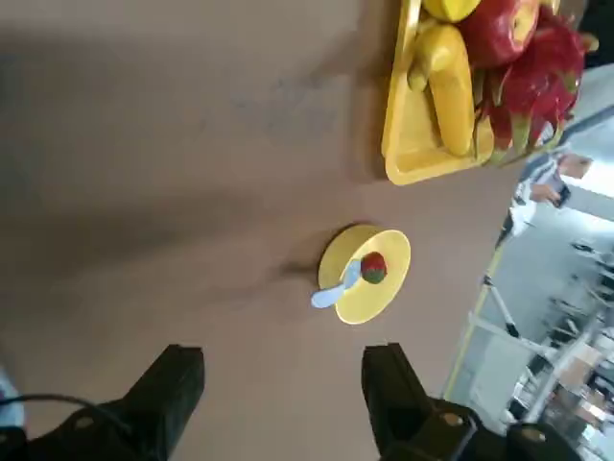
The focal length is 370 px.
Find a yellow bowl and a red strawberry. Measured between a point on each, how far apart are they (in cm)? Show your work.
Yellow bowl: pixel (386, 281), depth ≈ 45.8 cm
Red strawberry: pixel (374, 267), depth ≈ 44.3 cm
Offset across the image ≈ 2.6 cm
Depth offset = 45.8 - 44.3 = 1.5 cm
Total distance = √(offset across the image² + depth offset²) = √(2.6² + 1.5²) = 3.0 cm
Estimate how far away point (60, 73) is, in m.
0.213
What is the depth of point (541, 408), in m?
2.286
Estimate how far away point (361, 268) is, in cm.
45.3
